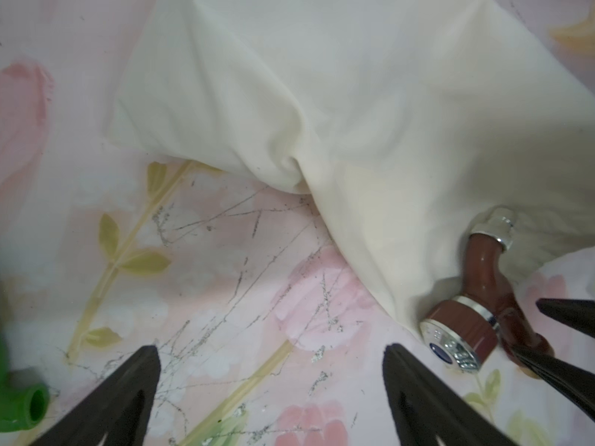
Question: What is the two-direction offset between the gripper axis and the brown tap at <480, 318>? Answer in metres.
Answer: Right: 0.137 m, down: 0.041 m

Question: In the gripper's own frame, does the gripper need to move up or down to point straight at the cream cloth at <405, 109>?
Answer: Up

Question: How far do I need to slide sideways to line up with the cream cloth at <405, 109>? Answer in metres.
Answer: Right: 0.079 m

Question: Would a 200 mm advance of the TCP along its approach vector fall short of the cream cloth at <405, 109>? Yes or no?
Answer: No

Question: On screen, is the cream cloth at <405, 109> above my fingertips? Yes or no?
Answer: Yes

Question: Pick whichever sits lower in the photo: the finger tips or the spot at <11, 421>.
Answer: The spot at <11, 421>

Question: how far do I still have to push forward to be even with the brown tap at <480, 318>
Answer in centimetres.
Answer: 5.5 cm

